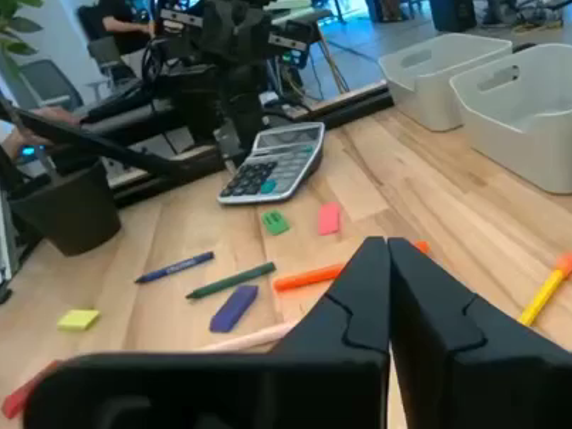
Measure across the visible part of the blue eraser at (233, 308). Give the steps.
Physical span ≈ 4.9 cm
Opposite edges: (216, 331), (251, 286)
Apparent span = √((251 - 216)² + (331 - 286)²) = 57 px
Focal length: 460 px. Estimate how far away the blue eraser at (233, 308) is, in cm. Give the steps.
Depth = focal length · physical span / apparent span = 460 · 4.9 / 57 = 39.5 cm
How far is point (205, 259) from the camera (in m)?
0.490
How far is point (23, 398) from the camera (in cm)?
36.6
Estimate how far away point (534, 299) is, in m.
0.303
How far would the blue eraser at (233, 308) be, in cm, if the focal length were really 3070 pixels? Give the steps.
Depth = focal length · physical span / apparent span = 3070 · 4.9 / 57 = 263.9 cm
